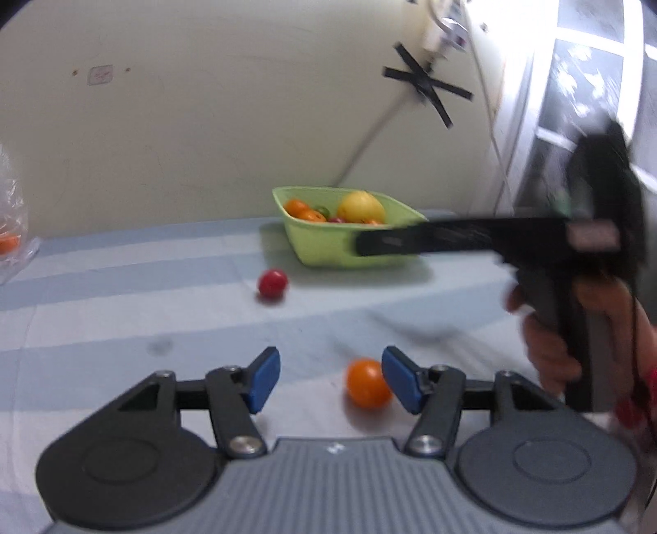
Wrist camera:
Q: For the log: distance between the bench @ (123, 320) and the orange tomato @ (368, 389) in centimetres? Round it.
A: 20
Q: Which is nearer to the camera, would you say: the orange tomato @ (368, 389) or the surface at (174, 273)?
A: orange tomato @ (368, 389)
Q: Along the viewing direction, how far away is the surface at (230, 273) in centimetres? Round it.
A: 30
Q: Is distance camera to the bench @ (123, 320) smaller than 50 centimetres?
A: Yes.
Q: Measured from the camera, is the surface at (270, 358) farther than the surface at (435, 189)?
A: No.
